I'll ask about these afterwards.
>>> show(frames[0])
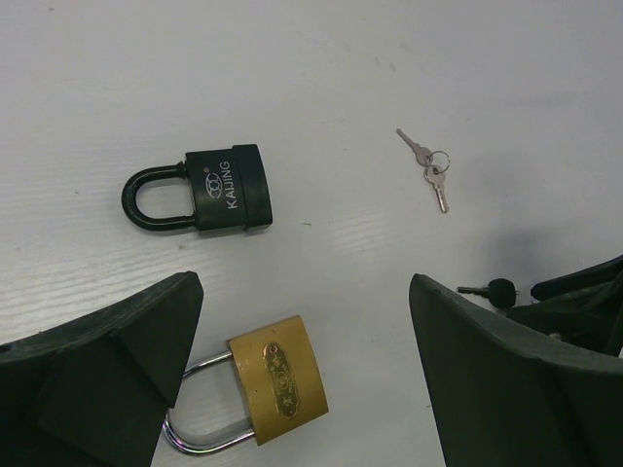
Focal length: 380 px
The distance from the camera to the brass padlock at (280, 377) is 0.238 m.
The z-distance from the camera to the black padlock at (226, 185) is 0.240 m.
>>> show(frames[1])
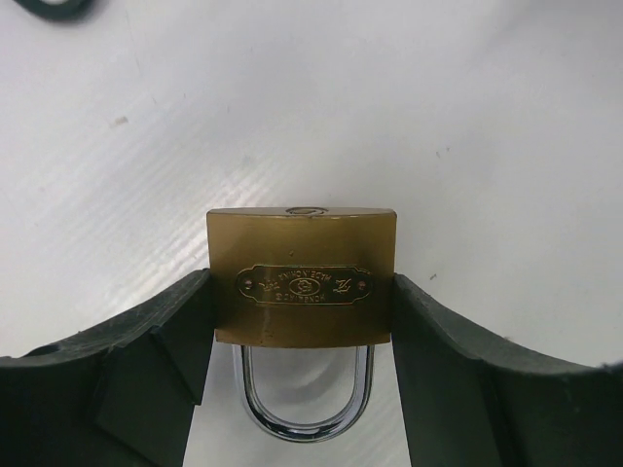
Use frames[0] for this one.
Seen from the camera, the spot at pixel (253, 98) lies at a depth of 0.290 m.
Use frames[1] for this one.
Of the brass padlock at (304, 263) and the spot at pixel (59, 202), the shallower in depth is the brass padlock at (304, 263).
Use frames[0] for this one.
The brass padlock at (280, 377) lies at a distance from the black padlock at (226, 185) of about 0.126 m.
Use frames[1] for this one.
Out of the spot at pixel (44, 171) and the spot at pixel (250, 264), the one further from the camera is the spot at pixel (44, 171).
